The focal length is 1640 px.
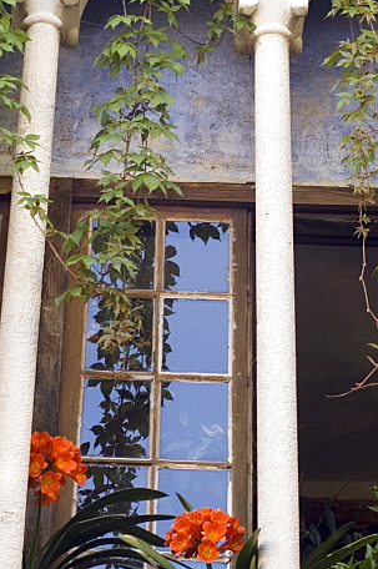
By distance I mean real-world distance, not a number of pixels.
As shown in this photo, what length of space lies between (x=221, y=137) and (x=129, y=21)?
793 millimetres

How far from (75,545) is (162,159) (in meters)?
1.32

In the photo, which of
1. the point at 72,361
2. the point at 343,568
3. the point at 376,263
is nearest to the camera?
the point at 343,568

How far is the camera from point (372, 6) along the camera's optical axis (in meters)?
5.73

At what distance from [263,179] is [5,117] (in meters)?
1.14

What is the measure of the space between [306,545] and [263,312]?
9.49ft

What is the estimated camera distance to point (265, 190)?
5.47 metres

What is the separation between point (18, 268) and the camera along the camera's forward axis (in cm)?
529

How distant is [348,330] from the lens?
29.7 ft

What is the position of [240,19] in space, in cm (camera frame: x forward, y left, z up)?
(596, -18, 95)

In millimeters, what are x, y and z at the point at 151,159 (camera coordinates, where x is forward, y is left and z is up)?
(5488, 125, 417)

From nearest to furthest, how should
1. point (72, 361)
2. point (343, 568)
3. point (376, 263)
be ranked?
1. point (343, 568)
2. point (72, 361)
3. point (376, 263)

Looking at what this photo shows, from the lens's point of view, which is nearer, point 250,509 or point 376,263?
point 250,509

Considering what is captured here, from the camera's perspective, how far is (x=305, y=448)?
10.2 m

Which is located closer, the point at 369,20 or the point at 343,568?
the point at 343,568

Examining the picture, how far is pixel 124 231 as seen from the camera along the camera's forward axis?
5445mm

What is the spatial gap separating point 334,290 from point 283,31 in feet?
9.79

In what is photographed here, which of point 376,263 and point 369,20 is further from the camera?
point 376,263

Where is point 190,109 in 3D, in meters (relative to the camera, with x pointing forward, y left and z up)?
(6.30, 0.00, 0.67)

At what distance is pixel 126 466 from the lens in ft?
18.6

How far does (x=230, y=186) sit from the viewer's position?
6172 mm

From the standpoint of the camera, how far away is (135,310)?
18.7 feet

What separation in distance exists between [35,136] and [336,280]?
339 centimetres
